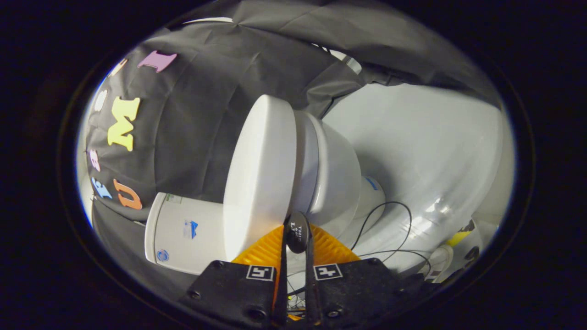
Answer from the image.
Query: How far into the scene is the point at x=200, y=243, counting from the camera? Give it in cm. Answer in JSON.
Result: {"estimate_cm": 33.3}
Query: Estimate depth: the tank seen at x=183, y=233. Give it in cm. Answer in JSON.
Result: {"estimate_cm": 32.5}
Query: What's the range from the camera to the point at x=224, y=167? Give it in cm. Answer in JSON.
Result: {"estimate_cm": 95.1}
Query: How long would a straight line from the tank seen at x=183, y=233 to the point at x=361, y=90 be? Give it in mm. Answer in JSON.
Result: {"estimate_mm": 1065}
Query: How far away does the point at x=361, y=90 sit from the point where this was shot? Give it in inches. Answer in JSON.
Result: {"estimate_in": 24.7}
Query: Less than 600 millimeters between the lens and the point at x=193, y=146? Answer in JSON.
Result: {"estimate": false}
